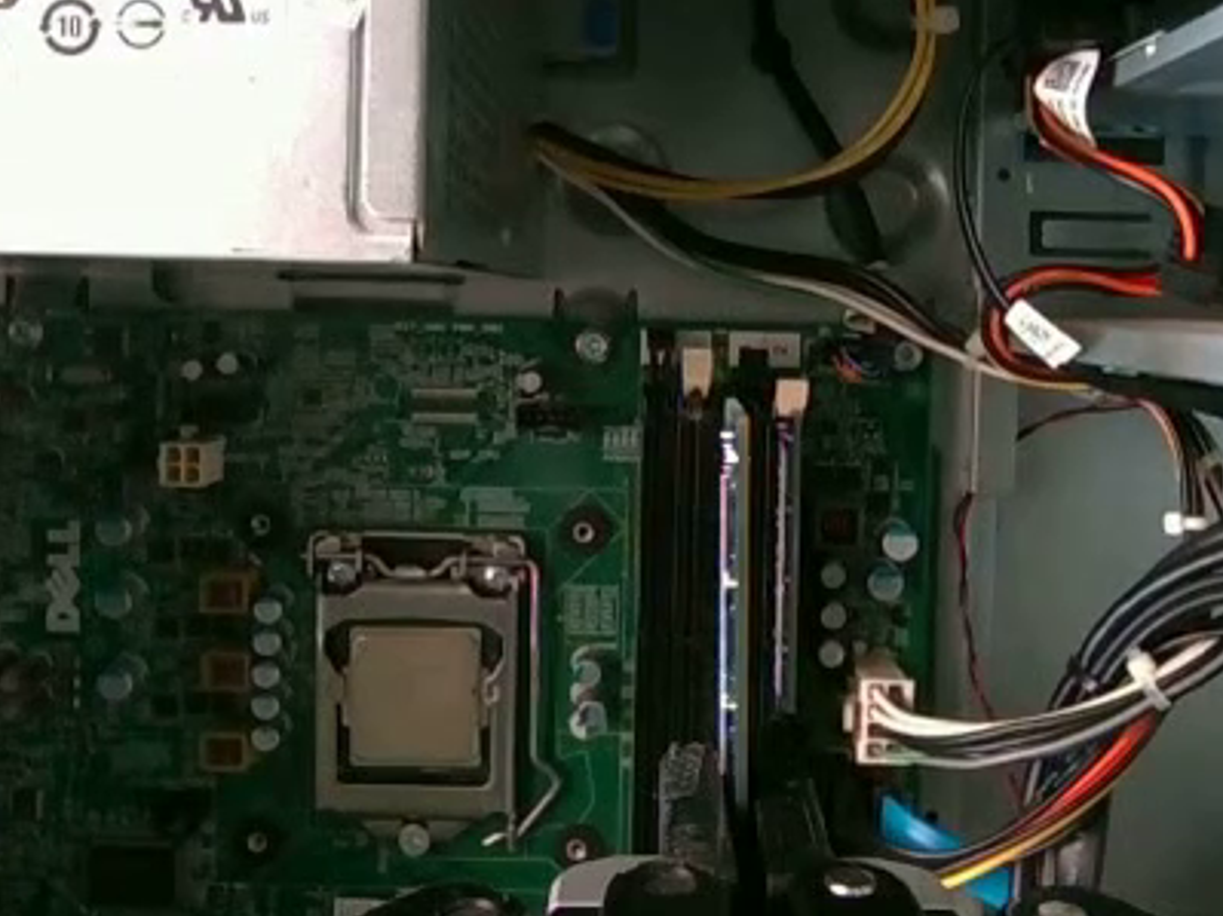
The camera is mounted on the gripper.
A ruler laid along the CPU socket would read about sixty-six millimetres.
The true width of the CPU socket is forty-six millimetres.
